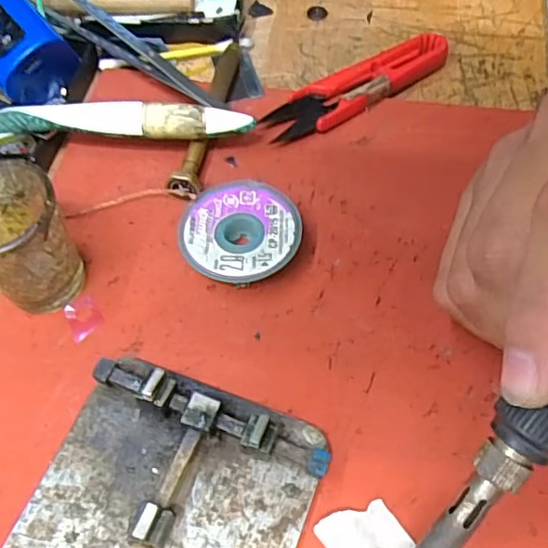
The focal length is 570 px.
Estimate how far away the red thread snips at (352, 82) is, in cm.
26.1
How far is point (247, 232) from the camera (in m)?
0.21
